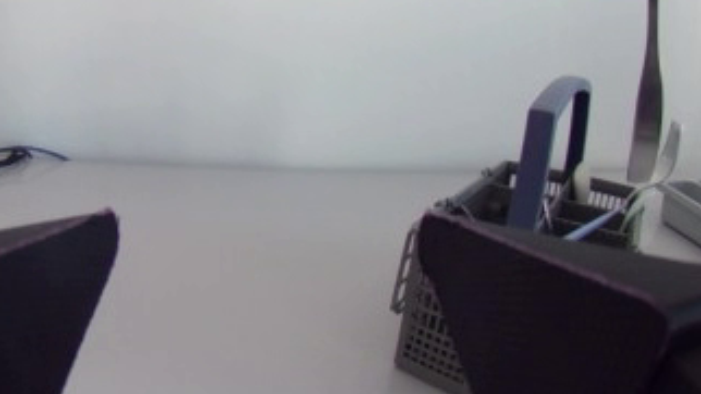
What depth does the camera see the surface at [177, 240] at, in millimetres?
About 525 millimetres.

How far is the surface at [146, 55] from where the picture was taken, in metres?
About 0.714 metres.

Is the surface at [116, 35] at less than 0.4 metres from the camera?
No.

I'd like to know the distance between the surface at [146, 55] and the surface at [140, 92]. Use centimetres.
About 6.2 centimetres.

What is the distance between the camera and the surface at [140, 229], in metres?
About 0.537 metres.

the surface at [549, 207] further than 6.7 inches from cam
Yes.

